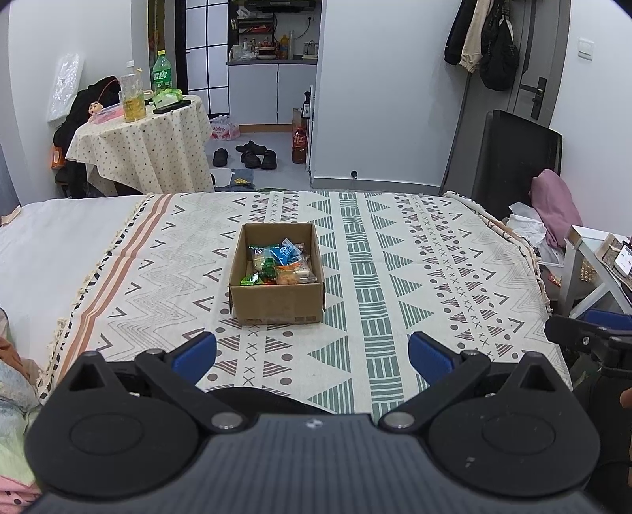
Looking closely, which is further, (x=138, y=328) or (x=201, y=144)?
(x=201, y=144)

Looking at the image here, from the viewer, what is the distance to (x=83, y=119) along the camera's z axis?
3.476 ft

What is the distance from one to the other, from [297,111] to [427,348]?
99.11 inches

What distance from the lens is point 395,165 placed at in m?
1.821

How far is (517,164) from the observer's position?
0.814 metres

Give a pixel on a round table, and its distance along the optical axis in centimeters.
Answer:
(142, 146), 83.0 centimeters

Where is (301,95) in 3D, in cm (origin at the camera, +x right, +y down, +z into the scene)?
(-10.7, -161.2, 252.0)

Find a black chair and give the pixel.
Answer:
(514, 158)

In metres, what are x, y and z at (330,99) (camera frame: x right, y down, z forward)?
(0.100, -0.953, 1.530)

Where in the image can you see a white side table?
[593, 269]

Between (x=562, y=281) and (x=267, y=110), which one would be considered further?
(x=267, y=110)

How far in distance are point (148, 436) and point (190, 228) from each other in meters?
0.772

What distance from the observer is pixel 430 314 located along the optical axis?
551 millimetres

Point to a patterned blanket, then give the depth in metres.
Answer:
(395, 277), 0.633 metres

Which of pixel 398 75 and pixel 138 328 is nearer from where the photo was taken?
pixel 138 328

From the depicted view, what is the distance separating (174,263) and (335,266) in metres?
0.377

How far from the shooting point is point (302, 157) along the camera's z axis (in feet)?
6.960

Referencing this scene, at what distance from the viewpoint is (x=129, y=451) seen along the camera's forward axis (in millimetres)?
42

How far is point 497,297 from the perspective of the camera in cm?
58.3

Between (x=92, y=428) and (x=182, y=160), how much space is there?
109.6 cm

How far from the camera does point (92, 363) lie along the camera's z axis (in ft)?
0.229

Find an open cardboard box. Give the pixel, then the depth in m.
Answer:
(277, 305), 0.475 m
